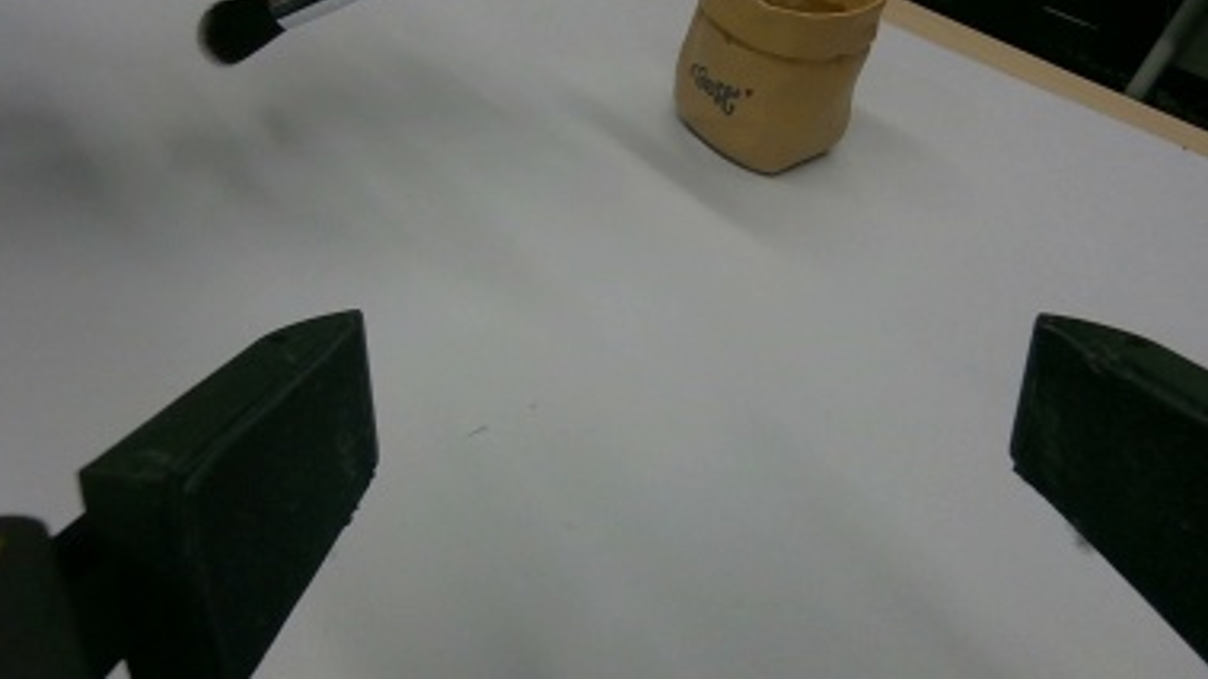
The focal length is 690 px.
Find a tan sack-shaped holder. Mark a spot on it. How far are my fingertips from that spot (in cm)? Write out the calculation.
Where the fingertips would meet: at (687, 348), depth ≈ 11.2 cm
Tan sack-shaped holder: at (782, 33), depth ≈ 27.0 cm
Ahead = object depth − fingertip depth = 27.0 − 11.2 = 15.8 cm
Right of the fingertips ≈ 5.0 cm
Down from the fingertips ≈ -11.2 cm
Straight-line distance = √(ahead² + right² + down²) = √(15.8² + 5.0² + (-11.2)²) = 20.0 cm
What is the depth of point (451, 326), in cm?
24.1
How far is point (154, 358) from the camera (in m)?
0.220
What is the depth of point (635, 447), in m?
0.213
